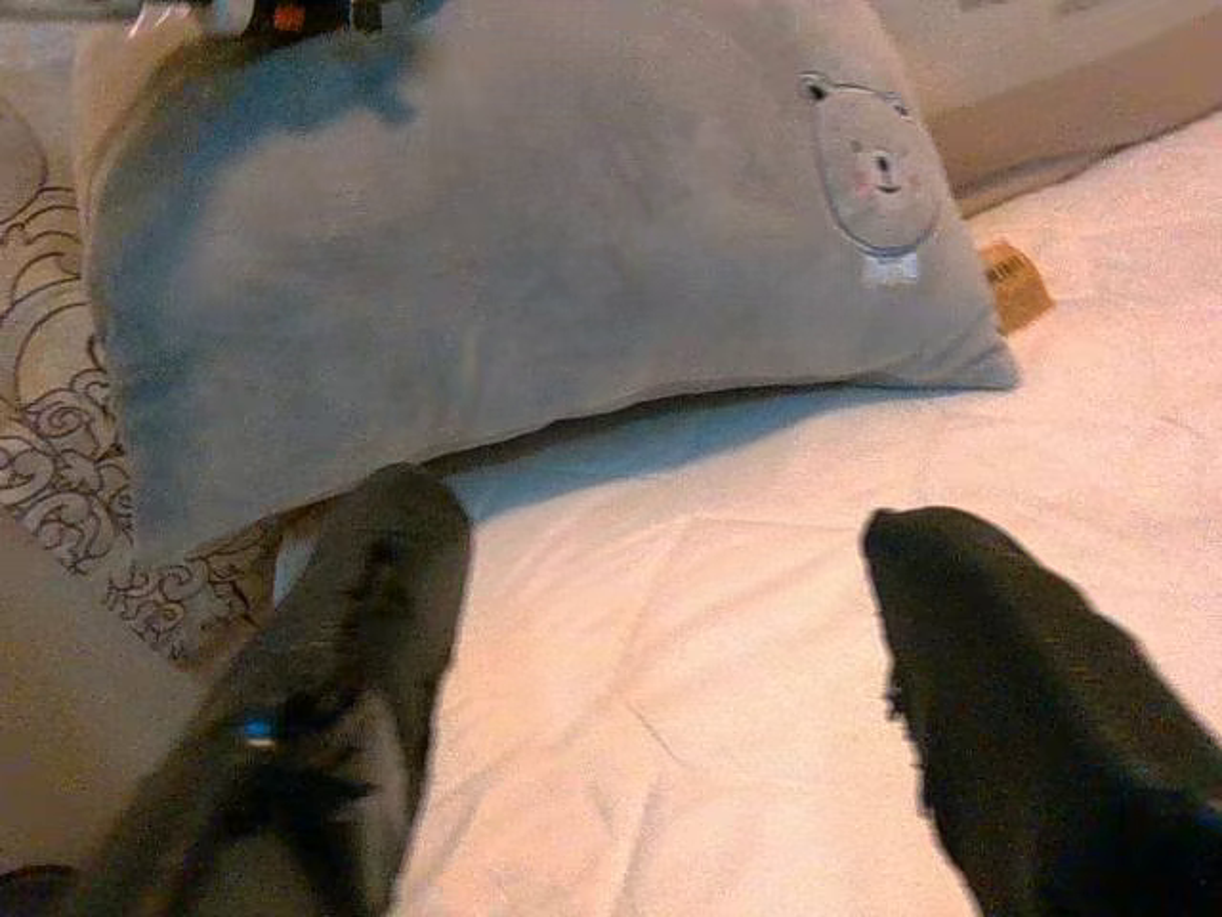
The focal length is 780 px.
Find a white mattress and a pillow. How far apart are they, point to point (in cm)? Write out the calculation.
White mattress: pixel (669, 740), depth ≈ 25.7 cm
Pillow: pixel (489, 220), depth ≈ 31.5 cm
Gap in the image plane ≈ 20.0 cm
Depth gap = 31.5 - 25.7 = 5.8 cm
Total distance = √(gap in the image plane² + depth gap²) = √(20.0² + 5.8²) = 20.8 cm
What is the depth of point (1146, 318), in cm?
39.6
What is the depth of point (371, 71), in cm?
31.1
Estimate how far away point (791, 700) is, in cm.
25.5
